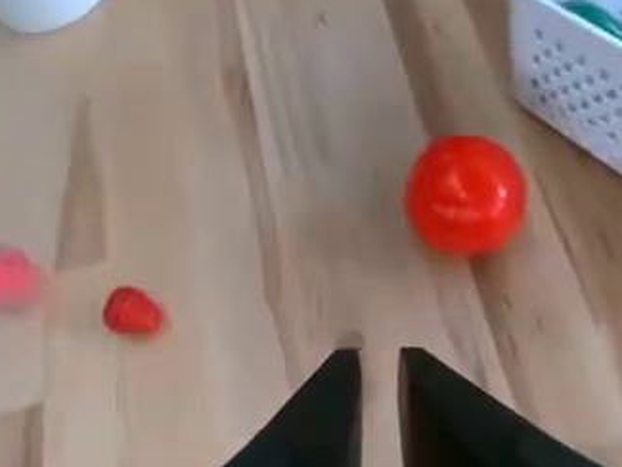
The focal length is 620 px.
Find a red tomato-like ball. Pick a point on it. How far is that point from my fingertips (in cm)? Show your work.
Where the fingertips would meet: pixel (388, 372), depth ≈ 10.9 cm
Red tomato-like ball: pixel (466, 190), depth ≈ 26.8 cm
Ahead = object depth − fingertip depth = 26.8 − 10.9 = 15.9 cm
Right of the fingertips ≈ 4.9 cm
Down from the fingertips ≈ -5.1 cm
Distance = √(ahead² + right² + down²) = √(15.9² + 4.9² + (-5.1)²) = 17.4 cm
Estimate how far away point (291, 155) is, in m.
0.340
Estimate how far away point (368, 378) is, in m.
0.284
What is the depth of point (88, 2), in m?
0.413
